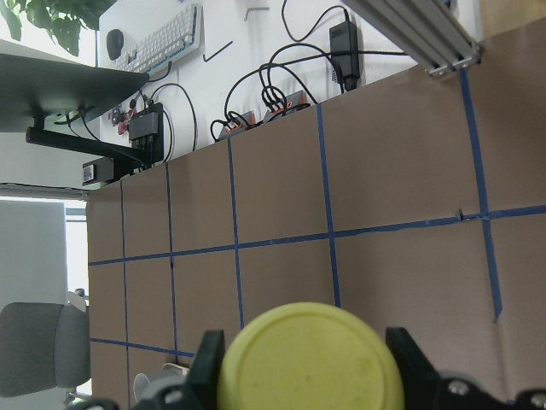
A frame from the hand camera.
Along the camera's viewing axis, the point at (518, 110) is 0.507 metres out.
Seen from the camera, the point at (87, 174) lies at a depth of 1.347 metres.
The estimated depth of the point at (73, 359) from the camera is 1.832 metres.
